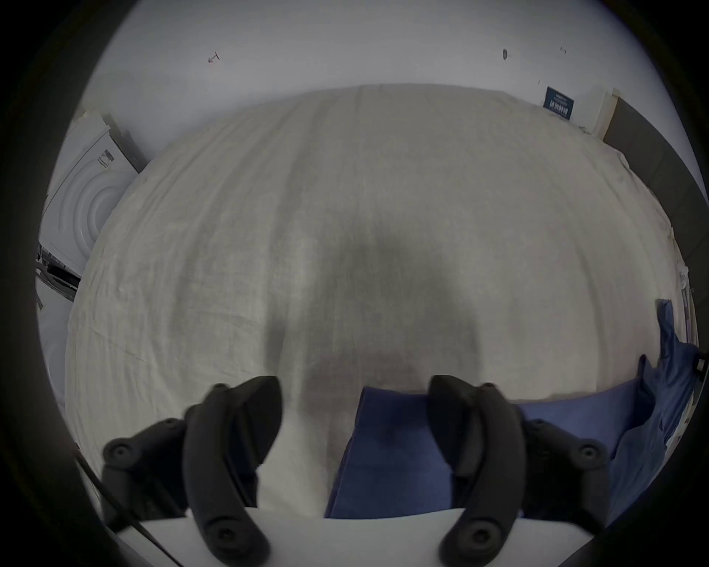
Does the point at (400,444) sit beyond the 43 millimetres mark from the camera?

Yes.

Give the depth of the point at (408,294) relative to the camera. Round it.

It's roughly 13 centimetres from the lens.

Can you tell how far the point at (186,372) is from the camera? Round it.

I'd say 12 centimetres.

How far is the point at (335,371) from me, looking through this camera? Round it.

About 11 centimetres from the camera.

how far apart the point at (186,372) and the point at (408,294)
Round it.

Somewhere around 18 centimetres.

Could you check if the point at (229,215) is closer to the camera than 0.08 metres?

No.

